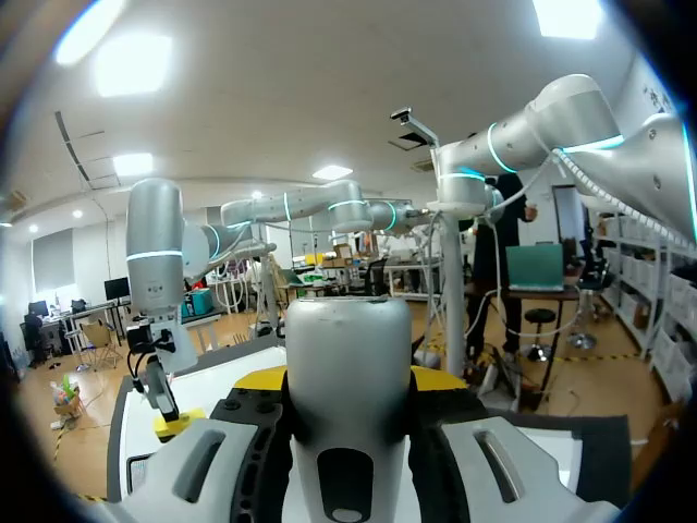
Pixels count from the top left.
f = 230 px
Operator: Does the point at x=286, y=114 sit beyond the 5m mark from the camera?
Robot: No
Operator: The point at x=209, y=145 and the point at x=425, y=196: which is further from the camera?
Robot: point at x=425, y=196
Operator: Where along the depth axis is the point at x=208, y=158, counting from the camera? [meters]
Robot: 2.57
Operator: How far back is the point at x=347, y=279 relative to the point at x=382, y=264, as seen by the camera? [meters]
Robot: 2.10
Operator: What's the spatial distance between the point at x=425, y=196 and the point at x=222, y=146? [meters]
Robot: 4.16
